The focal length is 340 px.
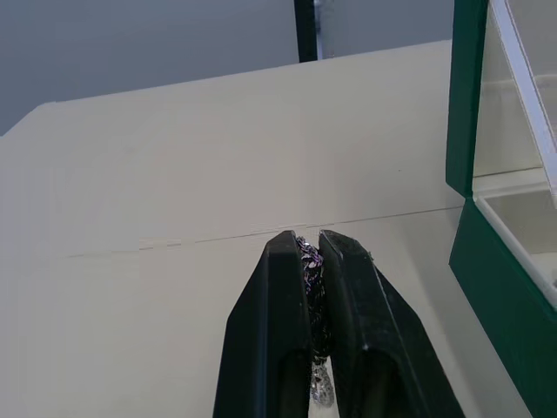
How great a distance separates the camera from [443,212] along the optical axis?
0.262m

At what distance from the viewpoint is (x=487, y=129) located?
19.4 cm

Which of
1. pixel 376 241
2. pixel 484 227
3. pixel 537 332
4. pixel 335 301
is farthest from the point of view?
pixel 376 241

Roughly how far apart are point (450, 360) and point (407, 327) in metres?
0.147

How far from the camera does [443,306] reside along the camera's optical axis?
0.207 m

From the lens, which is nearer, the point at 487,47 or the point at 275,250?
the point at 275,250

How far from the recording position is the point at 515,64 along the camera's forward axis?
0.152 metres

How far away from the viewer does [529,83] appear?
0.149 metres

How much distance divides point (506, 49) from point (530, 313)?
12.0cm

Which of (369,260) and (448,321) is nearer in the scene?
(369,260)

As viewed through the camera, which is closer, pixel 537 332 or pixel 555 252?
pixel 537 332

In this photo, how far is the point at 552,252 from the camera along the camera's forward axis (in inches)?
8.27

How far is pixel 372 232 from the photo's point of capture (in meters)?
0.261

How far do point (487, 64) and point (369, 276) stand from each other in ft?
0.535

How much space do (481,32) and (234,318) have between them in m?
0.178

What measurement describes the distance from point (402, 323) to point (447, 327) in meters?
0.158

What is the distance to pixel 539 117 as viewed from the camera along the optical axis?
0.476 ft

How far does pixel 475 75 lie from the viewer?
172mm

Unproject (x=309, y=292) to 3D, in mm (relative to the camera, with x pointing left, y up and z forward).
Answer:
(-7, -20, 80)

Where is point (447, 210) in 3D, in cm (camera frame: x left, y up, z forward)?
(-13.1, -0.2, 26.3)

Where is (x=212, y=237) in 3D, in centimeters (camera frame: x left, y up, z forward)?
(5.9, -2.6, 30.8)

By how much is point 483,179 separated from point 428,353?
180 millimetres

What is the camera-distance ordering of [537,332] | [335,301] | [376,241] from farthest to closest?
1. [376,241]
2. [537,332]
3. [335,301]
